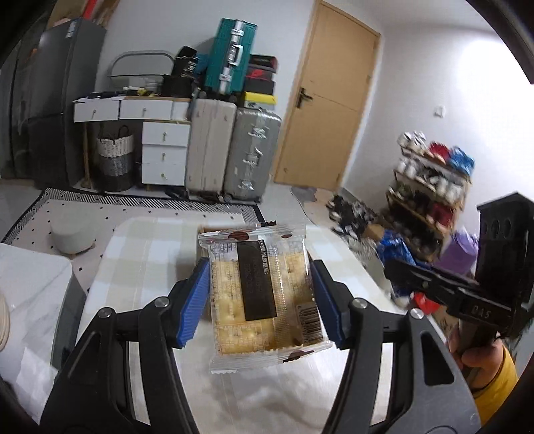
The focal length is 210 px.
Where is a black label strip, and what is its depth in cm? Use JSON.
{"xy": [260, 293], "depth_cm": 11.0}
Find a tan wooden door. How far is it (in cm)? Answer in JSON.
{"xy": [326, 110], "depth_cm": 204.8}
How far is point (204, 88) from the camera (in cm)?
126.6
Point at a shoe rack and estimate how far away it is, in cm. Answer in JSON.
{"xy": [430, 187], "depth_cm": 116.2}
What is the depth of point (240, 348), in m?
0.094
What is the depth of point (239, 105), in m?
1.435
